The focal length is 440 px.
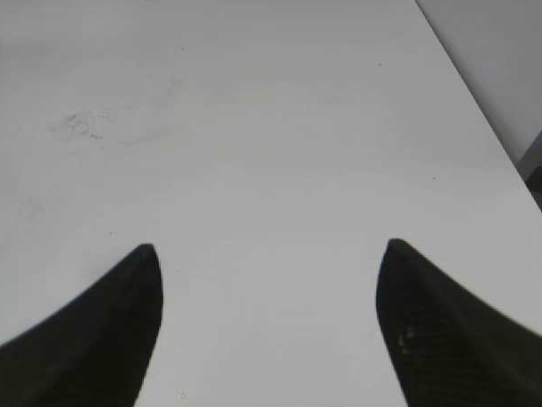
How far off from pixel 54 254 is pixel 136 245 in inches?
2.59

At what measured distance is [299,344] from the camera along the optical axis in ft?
1.084

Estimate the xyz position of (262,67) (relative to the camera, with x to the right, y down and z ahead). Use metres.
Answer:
(-0.010, -0.160, 0.510)

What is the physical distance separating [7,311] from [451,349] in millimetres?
357

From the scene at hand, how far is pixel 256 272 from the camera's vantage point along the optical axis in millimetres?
363

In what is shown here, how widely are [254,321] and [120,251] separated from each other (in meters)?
0.130

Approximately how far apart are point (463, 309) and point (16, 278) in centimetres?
36.8

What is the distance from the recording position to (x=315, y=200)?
1.323ft

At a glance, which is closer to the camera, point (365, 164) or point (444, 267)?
point (444, 267)

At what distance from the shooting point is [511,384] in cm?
6.4

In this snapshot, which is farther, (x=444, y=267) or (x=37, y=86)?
(x=37, y=86)

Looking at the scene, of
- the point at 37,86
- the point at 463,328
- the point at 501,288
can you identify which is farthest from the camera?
the point at 37,86

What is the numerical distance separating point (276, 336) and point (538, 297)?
211 mm

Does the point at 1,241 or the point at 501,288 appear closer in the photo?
the point at 501,288

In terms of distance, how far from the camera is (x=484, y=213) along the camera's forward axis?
395 millimetres

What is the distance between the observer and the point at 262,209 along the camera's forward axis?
1.306 feet

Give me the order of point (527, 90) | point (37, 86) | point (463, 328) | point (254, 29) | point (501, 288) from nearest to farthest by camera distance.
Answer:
point (463, 328), point (501, 288), point (527, 90), point (37, 86), point (254, 29)

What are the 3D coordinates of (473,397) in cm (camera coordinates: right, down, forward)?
(3.4, 3.3, 7.5)

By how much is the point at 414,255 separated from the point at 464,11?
0.512 meters

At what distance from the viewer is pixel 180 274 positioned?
1.189 ft

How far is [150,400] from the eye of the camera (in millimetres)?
310

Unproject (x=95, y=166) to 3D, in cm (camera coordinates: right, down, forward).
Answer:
(-17.0, -3.6, 42.6)

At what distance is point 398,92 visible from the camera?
485 millimetres
